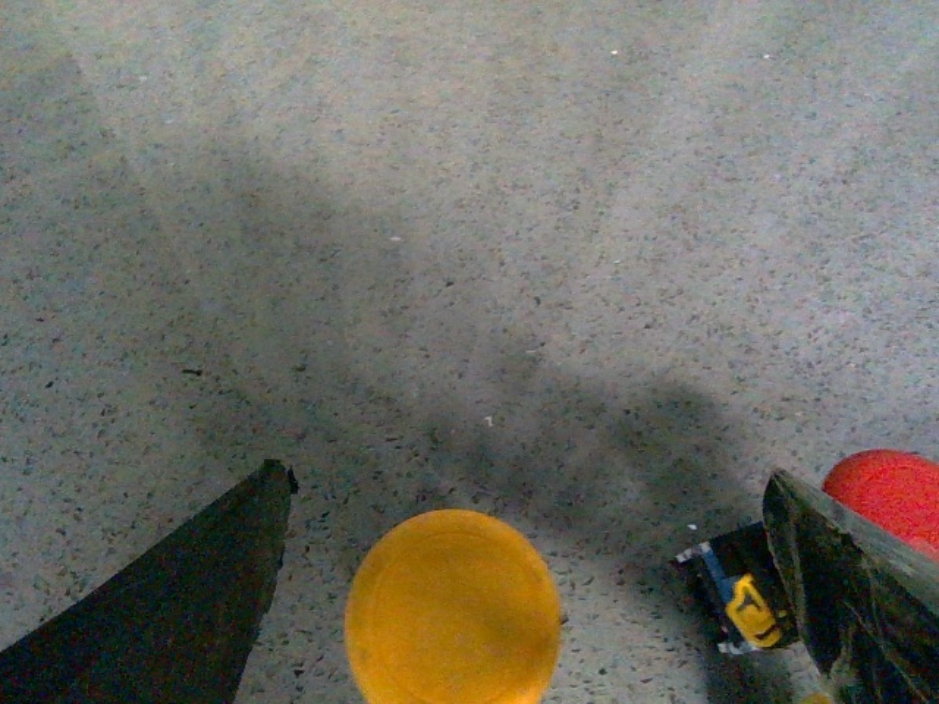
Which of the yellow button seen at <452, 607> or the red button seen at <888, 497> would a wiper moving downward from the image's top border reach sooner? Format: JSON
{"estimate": "the red button"}
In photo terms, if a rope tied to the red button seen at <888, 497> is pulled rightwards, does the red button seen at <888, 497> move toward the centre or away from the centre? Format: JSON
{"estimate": "away from the centre"}
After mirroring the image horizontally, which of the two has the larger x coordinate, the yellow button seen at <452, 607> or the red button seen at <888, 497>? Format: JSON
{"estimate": "the yellow button"}
